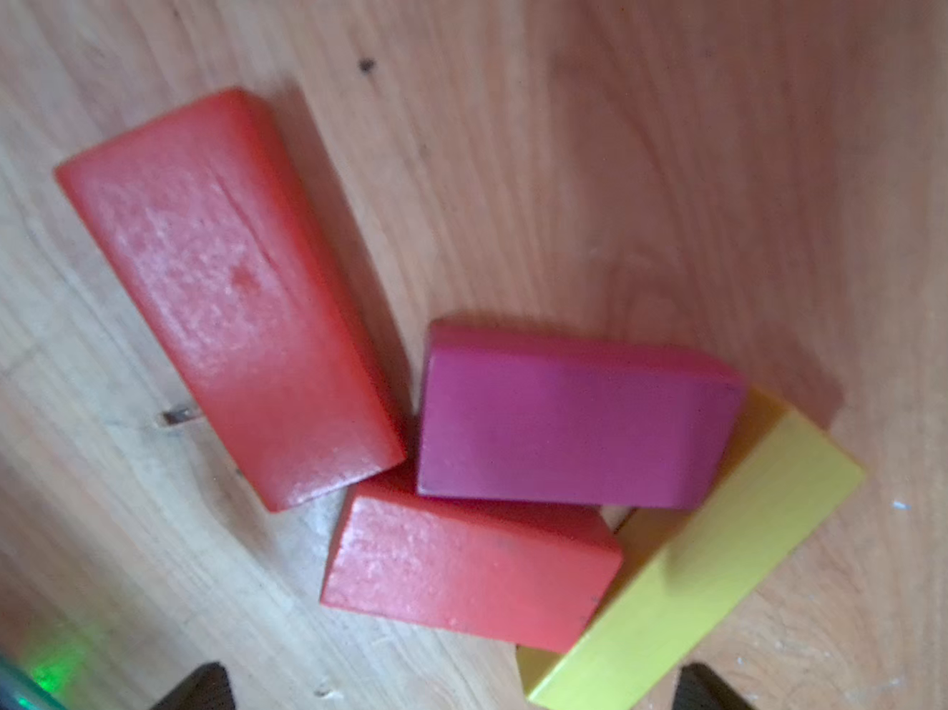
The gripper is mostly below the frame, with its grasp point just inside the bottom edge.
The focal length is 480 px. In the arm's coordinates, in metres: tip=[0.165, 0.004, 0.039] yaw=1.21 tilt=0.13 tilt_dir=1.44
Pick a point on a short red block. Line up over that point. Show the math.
Short red block: at (468, 580)
Where the gripper would land: (442, 629)
Error right in the picture: about 0.006 m
Error up in the picture: about 0.013 m
Picture right, in the arm's axes = (cos(yaw), sin(yaw)) = (cos(1.21), sin(1.21)) = (0.353, 0.936)
Picture up, in the arm's axes = (-sin(yaw), cos(yaw)) = (-0.936, 0.353)
Move = error right * picture right + error up * picture up = 0.006 * (0.353, 0.936) + 0.013 * (-0.936, 0.353) = (-0.010, 0.010) m
Target = tip + move = (0.165, 0.004) + (-0.010, 0.010) = (0.155, 0.014) m
Length of the move = sqrt((-0.010)^2 + 0.010^2) = 0.014 m
Lined up before the move (within 0.02 m)? 0.014 < 0.02, so yes
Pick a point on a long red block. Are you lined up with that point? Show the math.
Long red block: at (232, 298)
Where the gripper would land: (442, 629)
Error right in the picture: about -0.033 m
Error up in the picture: about 0.070 m
Picture right, in the arm's axes = (cos(yaw), sin(yaw)) = (cos(1.21), sin(1.21)) = (0.353, 0.936)
Picture up, in the arm's axes = (-sin(yaw), cos(yaw)) = (-0.936, 0.353)
Move = error right * picture right + error up * picture up = -0.033 * (0.353, 0.936) + 0.070 * (-0.936, 0.353) = (-0.077, -0.006) m
Target = tip + move = (0.165, 0.004) + (-0.077, -0.006) = (0.088, -0.002) m
Length of the move = sqrt((-0.077)^2 + (-0.006)^2) = 0.077 m
Lined up (within 0.02 m)? 0.077 >= 0.02, so no
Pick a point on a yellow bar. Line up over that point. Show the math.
Yellow bar: at (701, 580)
Where the gripper would land: (442, 629)
Error right in the picture: about 0.060 m
Error up in the picture: about 0.007 m
Picture right, in the arm's axes = (cos(yaw), sin(yaw)) = (cos(1.21), sin(1.21)) = (0.353, 0.936)
Picture up, in the arm's axes = (-sin(yaw), cos(yaw)) = (-0.936, 0.353)
Move = error right * picture right + error up * picture up = 0.060 * (0.353, 0.936) + 0.007 * (-0.936, 0.353) = (0.015, 0.059) m
Target = tip + move = (0.165, 0.004) + (0.015, 0.059) = (0.180, 0.063) m
Length of the move = sqrt(0.015^2 + 0.059^2) = 0.061 m
Lined up before the move (within 0.02 m)? 0.061 >= 0.02, so no
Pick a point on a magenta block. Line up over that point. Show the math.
Magenta block: at (565, 416)
Where the gripper would land: (442, 629)
Error right in the picture: about 0.024 m
Error up in the picture: about 0.047 m
Picture right, in the arm's axes = (cos(yaw), sin(yaw)) = (cos(1.21), sin(1.21)) = (0.353, 0.936)
Picture up, in the arm's axes = (-sin(yaw), cos(yaw)) = (-0.936, 0.353)
Move = error right * picture right + error up * picture up = 0.024 * (0.353, 0.936) + 0.047 * (-0.936, 0.353) = (-0.036, 0.039) m
Target = tip + move = (0.165, 0.004) + (-0.036, 0.039) = (0.129, 0.043) m
Length of the move = sqrt((-0.036)^2 + 0.039^2) = 0.053 m
Lined up before the move (within 0.02 m)? 0.053 >= 0.02, so no
